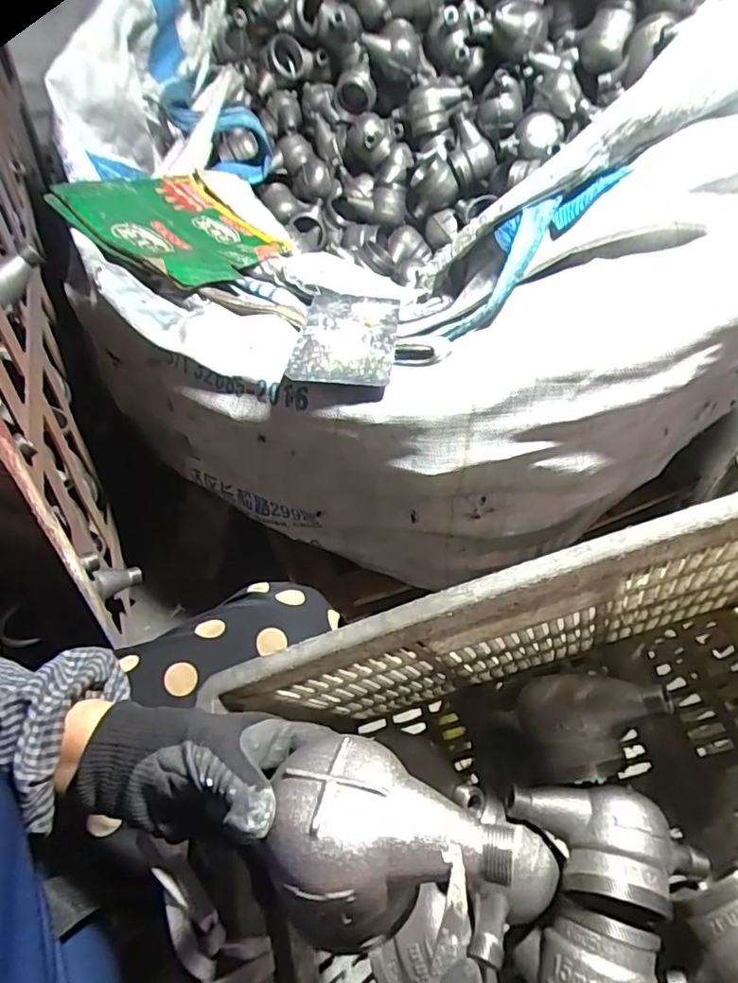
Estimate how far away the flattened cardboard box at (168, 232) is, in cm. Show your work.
Endpoints: (45, 197), (290, 250)
True size ≈ 39.4 cm
Size in the image = sqrt((290 - 45)^2 + (250 - 197)^2) = 251 px
Focal length ≈ 550 px
Distance = focal length * true size / size in the image = 550 * 39.4 / 251 = 86.3 cm
